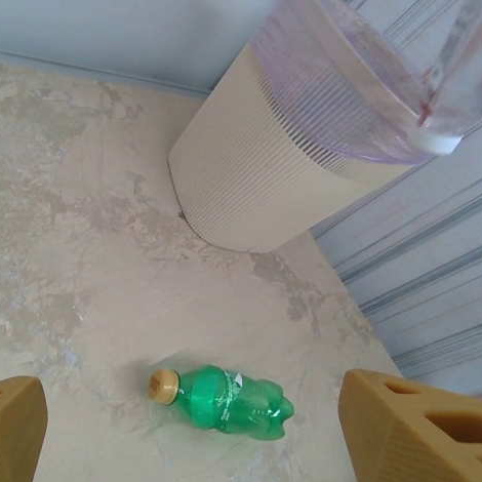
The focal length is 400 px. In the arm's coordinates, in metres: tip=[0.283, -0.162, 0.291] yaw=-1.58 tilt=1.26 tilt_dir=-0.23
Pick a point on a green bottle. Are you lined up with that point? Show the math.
Green bottle: at (229, 402)
Going straight down, the gripper lands: left of the image
Gap right in the image ~ 0.199 m
Gap up in the image ~ 0.105 m
Image right, in the arm's axes = (cos(yaw), sin(yaw)) = (cos(-1.58), sin(-1.58)) = (-0.009, -1.000)
Image up, in the arm's axes = (-sin(yaw), cos(yaw)) = (1.000, -0.009)
Move = gap right * image right + gap up * image up = 0.199 * (-0.009, -1.000) + 0.105 * (1.000, -0.009) = (0.103, -0.200) m
New position = tip + move = (0.283, -0.162) + (0.103, -0.200) = (0.386, -0.362) m
Distance to move = sqrt(0.103**2 + (-0.200)**2) = 0.225 m
Lined up (within 0.02 m)? 0.225 >= 0.02, so no
